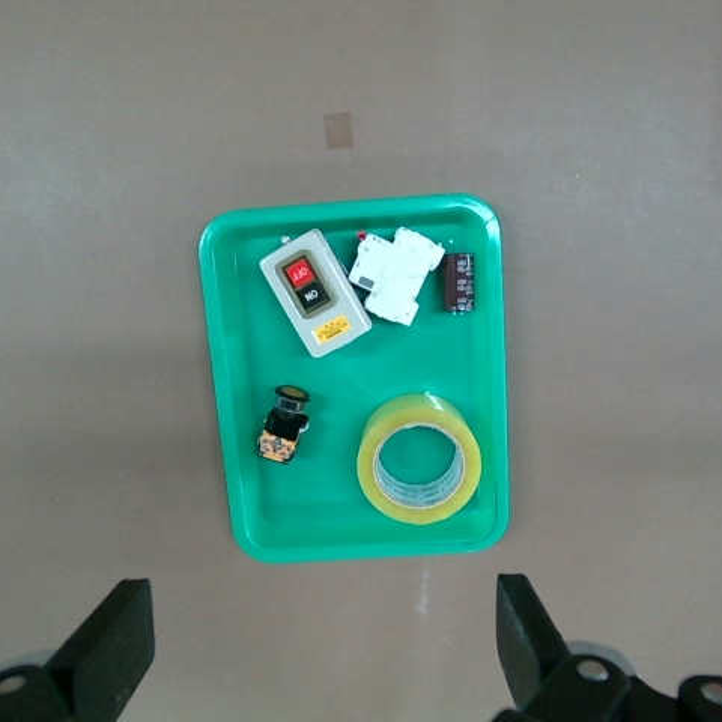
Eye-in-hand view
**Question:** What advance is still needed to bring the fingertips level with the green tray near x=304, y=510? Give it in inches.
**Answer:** 16.1 in or so.

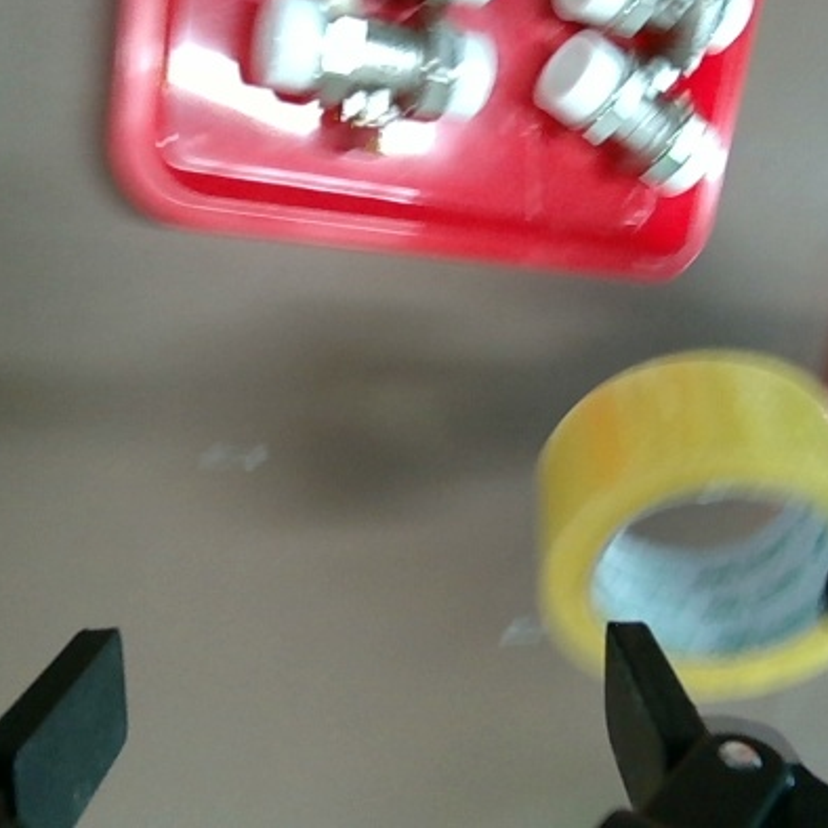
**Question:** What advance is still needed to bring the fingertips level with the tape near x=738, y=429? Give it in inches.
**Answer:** 4.9 in or so.

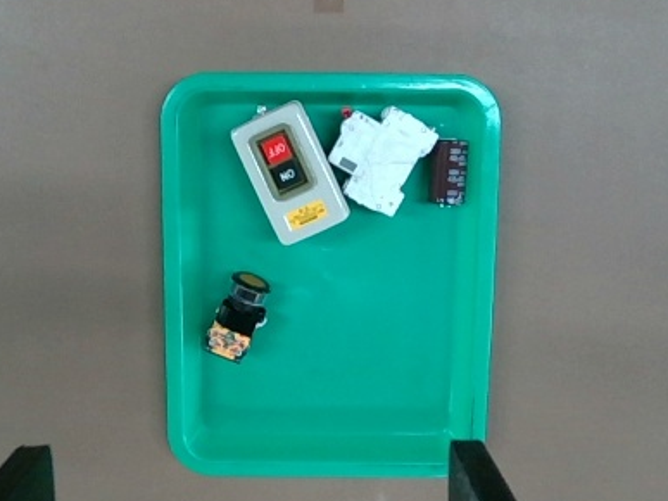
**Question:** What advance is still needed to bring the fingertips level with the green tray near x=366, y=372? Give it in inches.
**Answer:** 15.7 in or so.

